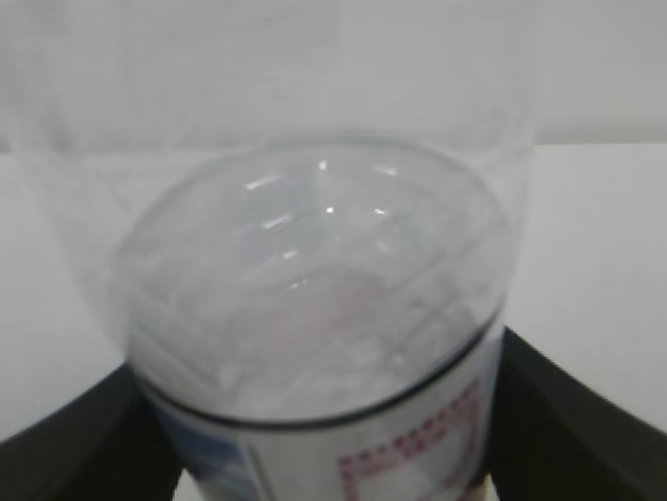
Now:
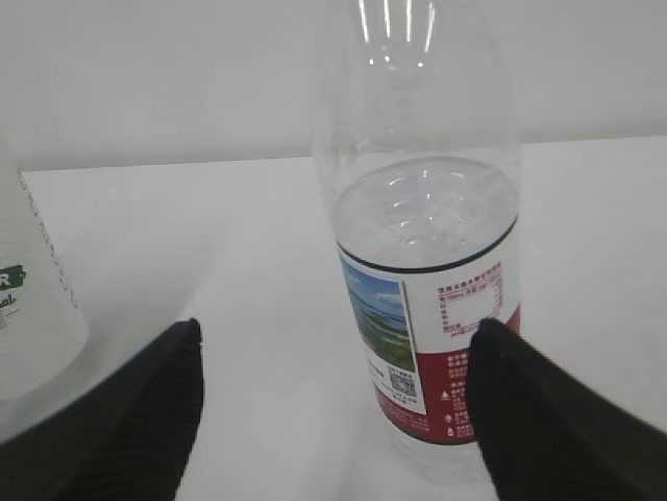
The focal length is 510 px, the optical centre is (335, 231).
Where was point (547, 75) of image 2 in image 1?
[485, 66]
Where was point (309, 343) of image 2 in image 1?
hidden
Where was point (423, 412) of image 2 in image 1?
out of view
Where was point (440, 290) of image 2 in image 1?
moved
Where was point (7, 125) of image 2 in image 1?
out of view
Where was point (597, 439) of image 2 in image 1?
on the gripper
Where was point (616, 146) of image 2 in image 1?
[566, 160]
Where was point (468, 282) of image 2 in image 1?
moved
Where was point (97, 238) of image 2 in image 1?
out of view
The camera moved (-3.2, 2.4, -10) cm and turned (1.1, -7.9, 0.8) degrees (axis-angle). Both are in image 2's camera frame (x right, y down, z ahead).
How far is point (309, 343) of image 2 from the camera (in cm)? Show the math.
Match in image 1: hidden, so can't triangulate
Estimated depth ≈ 29.7 cm
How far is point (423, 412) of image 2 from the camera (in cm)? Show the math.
Match in image 1: out of view, so can't triangulate
Estimated depth ≈ 18.3 cm
